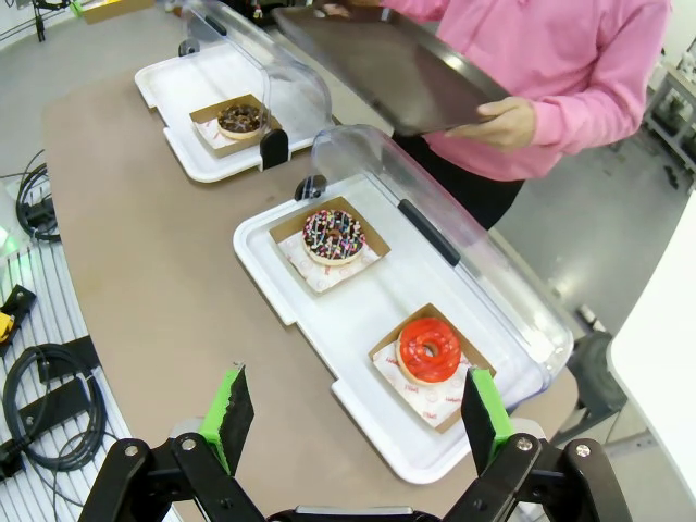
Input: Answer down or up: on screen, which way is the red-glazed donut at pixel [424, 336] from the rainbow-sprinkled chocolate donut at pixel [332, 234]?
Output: down
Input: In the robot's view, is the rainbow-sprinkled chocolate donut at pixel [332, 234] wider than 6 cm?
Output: yep
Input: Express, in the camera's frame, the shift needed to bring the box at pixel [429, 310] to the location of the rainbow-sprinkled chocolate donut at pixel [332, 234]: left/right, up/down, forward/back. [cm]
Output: left 14.0 cm, then up 11.1 cm, then forward 3.2 cm
